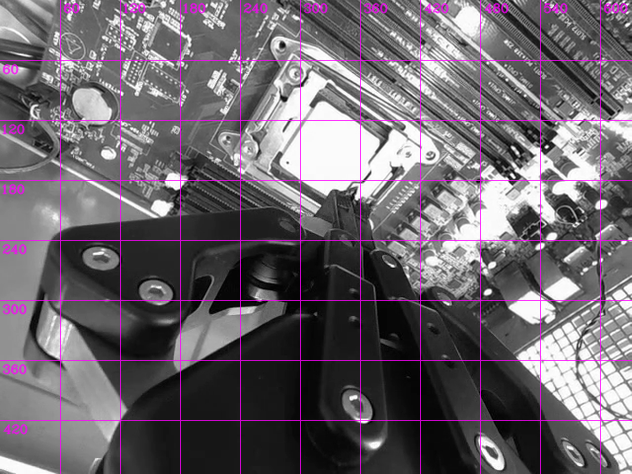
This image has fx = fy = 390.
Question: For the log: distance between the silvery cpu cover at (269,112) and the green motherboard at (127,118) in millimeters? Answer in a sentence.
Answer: Between the silvery cpu cover at (269,112) and the green motherboard at (127,118), the distance is 78 millimeters.

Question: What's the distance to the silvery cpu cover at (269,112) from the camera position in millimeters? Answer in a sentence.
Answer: The estimated depth of the silvery cpu cover at (269,112) from the camera is 194 millimeters.

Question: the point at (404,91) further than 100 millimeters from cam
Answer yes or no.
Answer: yes

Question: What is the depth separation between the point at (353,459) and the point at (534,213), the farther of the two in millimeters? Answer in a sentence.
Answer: With the point at (353,459) set to zero depth, the point at (534,213) sits at 158 millimeters.

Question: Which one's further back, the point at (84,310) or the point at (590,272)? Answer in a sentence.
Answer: Ranking the point at (84,310) and the point at (590,272) by depth, the farther comes out as the point at (590,272).

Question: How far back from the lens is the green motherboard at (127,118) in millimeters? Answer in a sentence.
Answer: The distance between the camera and the green motherboard at (127,118) comes out to 206 millimeters.

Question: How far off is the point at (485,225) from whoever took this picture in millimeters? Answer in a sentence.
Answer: In this image, the depth of the point at (485,225) is roughly 230 millimeters.

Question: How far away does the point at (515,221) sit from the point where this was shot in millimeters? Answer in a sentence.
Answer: The image puts the point at (515,221) at a depth of 228 millimeters.

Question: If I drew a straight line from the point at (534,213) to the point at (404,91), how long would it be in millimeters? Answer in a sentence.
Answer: Taking depth into account, the point at (534,213) and the point at (404,91) are 103 millimeters apart.

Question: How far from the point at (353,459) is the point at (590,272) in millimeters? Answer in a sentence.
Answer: The real-world distance between the point at (590,272) and the point at (353,459) is approximately 222 millimeters.

